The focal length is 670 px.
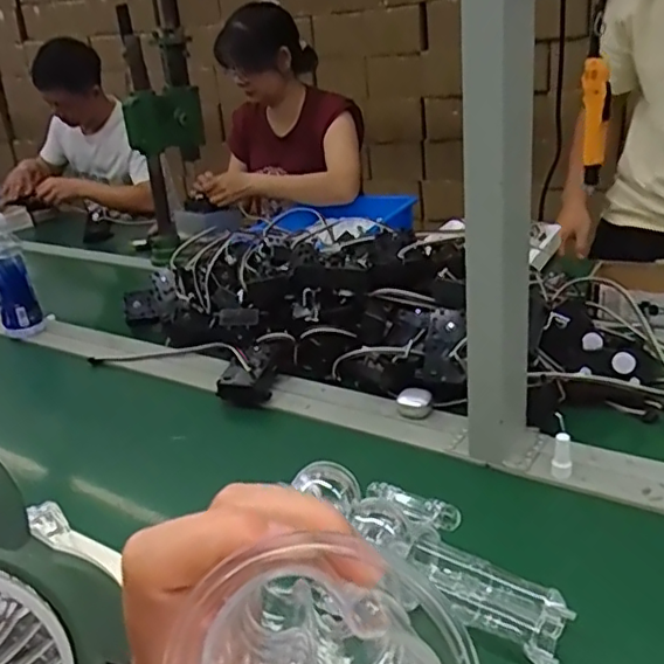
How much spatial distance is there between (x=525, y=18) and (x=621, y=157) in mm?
928

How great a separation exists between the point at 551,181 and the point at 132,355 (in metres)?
0.909

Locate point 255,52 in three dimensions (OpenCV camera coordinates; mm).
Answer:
(-182, -664, 1600)

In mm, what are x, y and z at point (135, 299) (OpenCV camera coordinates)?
(-354, -58, 1212)

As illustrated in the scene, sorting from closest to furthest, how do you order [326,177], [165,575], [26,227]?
[165,575]
[326,177]
[26,227]

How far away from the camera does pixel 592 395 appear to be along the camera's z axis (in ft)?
2.833

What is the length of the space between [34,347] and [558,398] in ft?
3.004

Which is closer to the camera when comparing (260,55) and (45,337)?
(45,337)

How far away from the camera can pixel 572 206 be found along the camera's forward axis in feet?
4.634

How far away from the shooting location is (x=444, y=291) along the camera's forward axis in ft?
2.989

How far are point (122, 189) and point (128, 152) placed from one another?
0.419 ft

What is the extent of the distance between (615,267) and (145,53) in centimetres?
102.6

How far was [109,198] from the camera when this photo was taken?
2062 mm

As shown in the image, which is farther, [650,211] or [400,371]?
[650,211]

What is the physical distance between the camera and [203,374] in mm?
1085

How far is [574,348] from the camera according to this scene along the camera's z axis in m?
0.878

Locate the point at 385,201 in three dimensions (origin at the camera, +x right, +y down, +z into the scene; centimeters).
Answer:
(12.1, -29.6, 153.1)

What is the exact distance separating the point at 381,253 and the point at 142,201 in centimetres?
136.2

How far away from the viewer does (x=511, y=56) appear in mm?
597

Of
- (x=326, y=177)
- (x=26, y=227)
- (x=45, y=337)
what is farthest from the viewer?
(x=26, y=227)

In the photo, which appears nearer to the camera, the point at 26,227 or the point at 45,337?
the point at 45,337

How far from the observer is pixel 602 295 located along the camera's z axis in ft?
3.398

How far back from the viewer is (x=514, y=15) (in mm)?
589
